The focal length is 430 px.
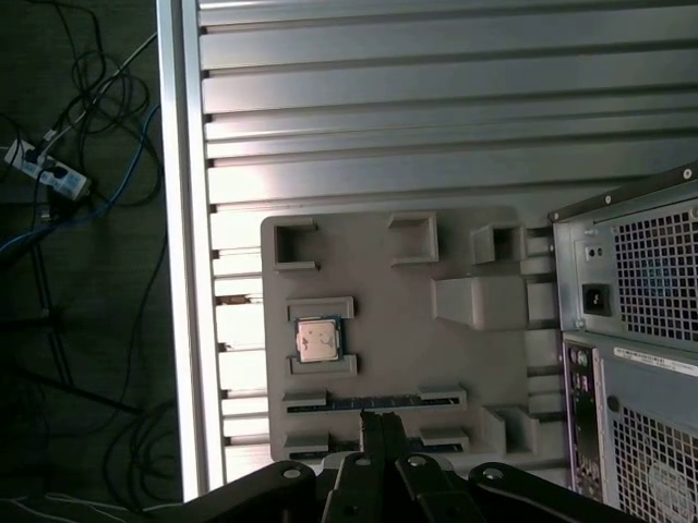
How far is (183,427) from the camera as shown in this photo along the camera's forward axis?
14.28 inches

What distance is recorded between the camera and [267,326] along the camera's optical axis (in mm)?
362

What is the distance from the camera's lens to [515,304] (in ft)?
0.737

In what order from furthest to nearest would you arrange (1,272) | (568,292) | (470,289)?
(1,272) → (568,292) → (470,289)

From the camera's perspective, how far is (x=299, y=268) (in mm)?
330

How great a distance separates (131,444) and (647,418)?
1293 mm

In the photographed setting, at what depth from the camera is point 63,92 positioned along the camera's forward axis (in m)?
1.224

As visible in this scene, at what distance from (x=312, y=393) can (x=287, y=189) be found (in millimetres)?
175

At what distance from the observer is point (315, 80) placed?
1.238ft

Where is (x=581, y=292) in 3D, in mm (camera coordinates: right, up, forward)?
(193, -21, 354)

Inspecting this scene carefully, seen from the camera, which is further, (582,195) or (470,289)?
(582,195)

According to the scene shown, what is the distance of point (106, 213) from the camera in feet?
3.992

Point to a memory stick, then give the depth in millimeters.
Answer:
(371,402), 352 millimeters

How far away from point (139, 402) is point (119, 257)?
41.2 cm

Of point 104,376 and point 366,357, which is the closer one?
point 366,357

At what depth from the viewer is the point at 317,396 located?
345 mm

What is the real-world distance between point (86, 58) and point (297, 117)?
1202 mm

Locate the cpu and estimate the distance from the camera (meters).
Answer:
(317, 341), 0.349 meters

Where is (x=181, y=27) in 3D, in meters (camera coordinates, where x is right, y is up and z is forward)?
(-0.150, 0.214, 0.381)
